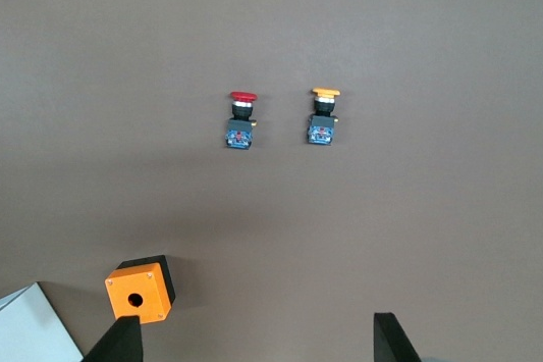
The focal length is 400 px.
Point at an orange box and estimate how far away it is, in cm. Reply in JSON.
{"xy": [140, 287], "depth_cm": 56.1}
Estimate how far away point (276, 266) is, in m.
0.625
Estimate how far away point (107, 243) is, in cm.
61.2
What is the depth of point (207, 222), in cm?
60.8
